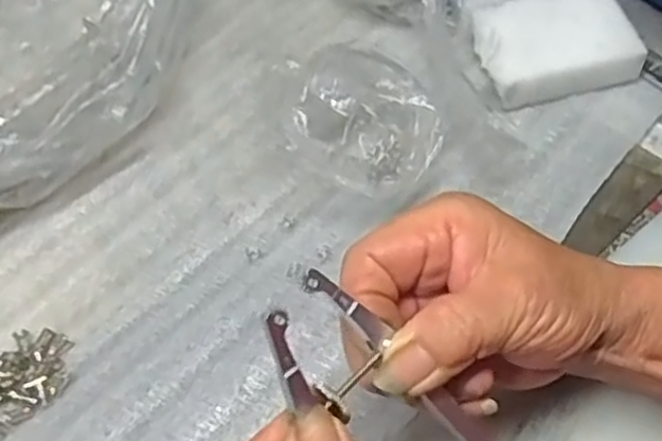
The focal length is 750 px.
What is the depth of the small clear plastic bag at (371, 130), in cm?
38.6
